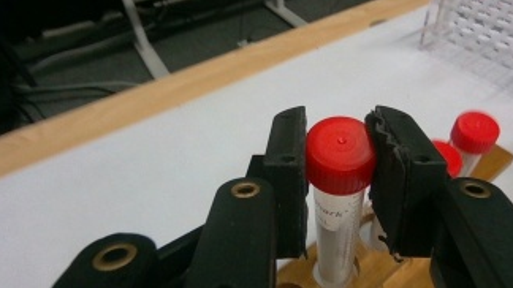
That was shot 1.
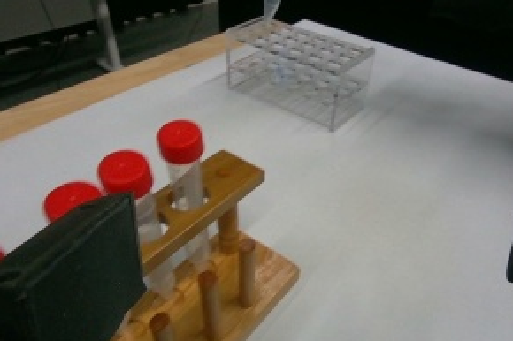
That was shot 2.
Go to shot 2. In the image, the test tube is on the left.
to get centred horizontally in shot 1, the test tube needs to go left.
